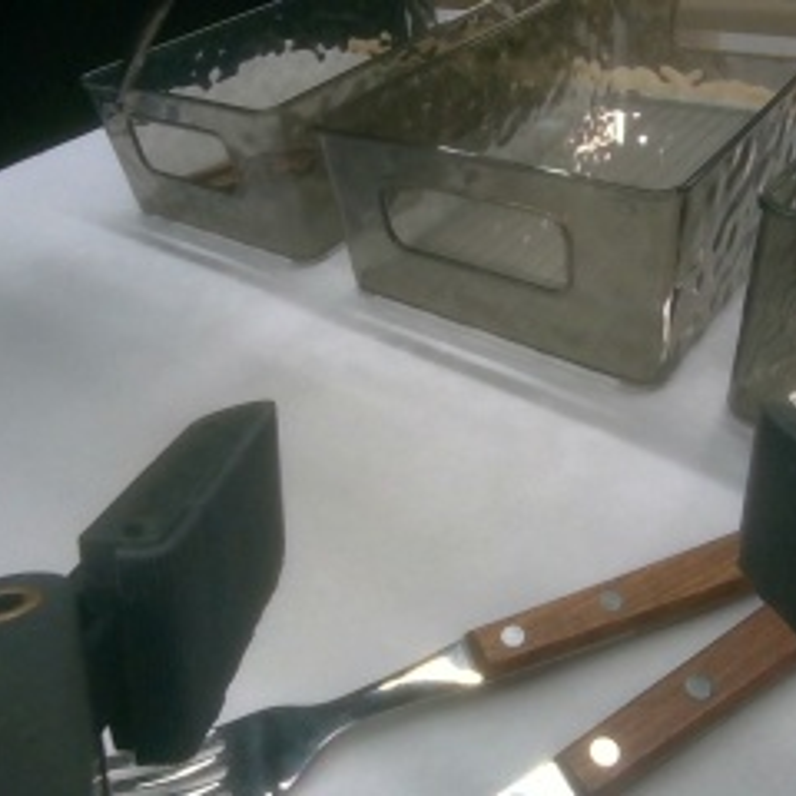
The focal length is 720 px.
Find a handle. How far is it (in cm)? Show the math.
Position in the image: (678, 588)
Opposite edges: (601, 585), (620, 635)
Span in pixels = sqrt((620 - 601)^2 + (635 - 585)^2) = 53 px
Physical span: about 1.3 cm
Distance = focal length * physical span / span in pixels = 720 * 1.3 / 53 = 17.7 cm
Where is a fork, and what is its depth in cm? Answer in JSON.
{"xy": [253, 754], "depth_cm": 17.2}
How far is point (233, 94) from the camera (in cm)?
45.3
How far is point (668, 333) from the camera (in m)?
0.242
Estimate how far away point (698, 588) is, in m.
0.185
